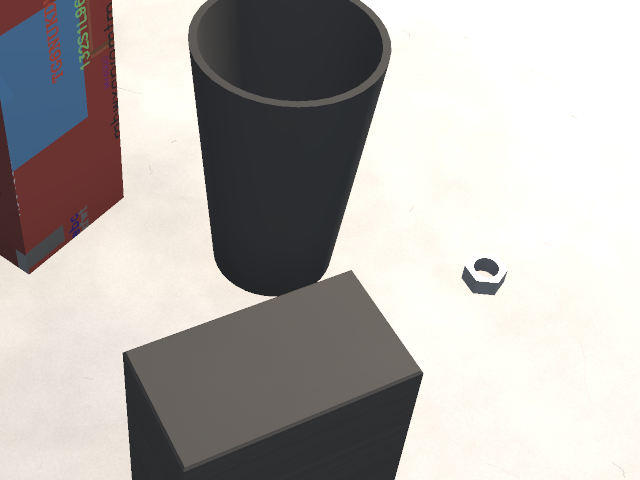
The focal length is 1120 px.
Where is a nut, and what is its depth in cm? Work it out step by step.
Pixel: (488, 266)
Edges: (464, 267), (503, 280)
Span in pixels = sqrt((503 - 464)^2 + (280 - 267)^2) = 41 px
Physical span ≈ 1.7 cm
Depth = focal length * physical span / span in pixels = 1120 * 1.7 / 41 = 46.4 cm
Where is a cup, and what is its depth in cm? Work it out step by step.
Pixel: (281, 145)
Edges: (201, 148), (363, 148)
Span in pixels = 363 - 201 = 162 px
Physical span ≈ 6.0 cm
Depth = focal length * physical span / span in pixels = 1120 * 6.0 / 162 = 41.5 cm
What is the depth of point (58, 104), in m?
0.421
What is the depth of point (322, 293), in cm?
36.0
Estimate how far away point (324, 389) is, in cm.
33.6
